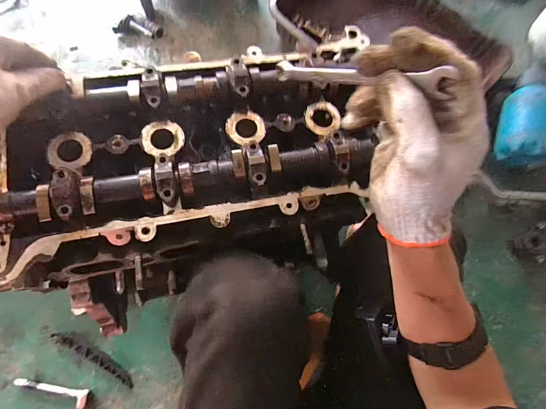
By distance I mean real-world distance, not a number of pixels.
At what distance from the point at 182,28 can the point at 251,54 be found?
82.8 centimetres

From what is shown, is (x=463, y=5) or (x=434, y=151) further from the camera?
(x=463, y=5)

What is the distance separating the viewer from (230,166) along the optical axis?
0.997 feet

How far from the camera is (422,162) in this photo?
19.2cm

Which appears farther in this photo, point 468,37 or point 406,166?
point 468,37

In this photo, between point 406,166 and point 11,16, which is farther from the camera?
point 11,16

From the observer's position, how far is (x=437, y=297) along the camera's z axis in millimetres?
264

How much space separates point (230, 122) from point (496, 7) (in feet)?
3.860

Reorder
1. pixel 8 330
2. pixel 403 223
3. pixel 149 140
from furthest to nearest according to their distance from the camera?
pixel 8 330 → pixel 149 140 → pixel 403 223

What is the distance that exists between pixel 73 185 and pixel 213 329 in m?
0.178

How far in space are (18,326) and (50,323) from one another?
2.95 inches

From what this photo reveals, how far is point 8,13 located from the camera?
39.28 inches

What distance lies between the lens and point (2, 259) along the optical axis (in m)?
0.269

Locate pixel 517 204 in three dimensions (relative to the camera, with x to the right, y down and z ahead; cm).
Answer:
(64.2, 0.0, 82.0)

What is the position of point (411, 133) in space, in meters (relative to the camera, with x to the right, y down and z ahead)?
(0.085, -0.044, 0.192)

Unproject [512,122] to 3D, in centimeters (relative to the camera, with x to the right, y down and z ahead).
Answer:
(64.2, -21.9, 83.6)

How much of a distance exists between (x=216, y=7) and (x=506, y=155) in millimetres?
996

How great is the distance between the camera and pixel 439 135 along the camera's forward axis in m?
0.195

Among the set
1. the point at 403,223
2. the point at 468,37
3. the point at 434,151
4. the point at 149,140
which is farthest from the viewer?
the point at 468,37

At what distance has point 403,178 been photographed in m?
0.205

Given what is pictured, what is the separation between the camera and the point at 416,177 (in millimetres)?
199

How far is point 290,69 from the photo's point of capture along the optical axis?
0.261 m
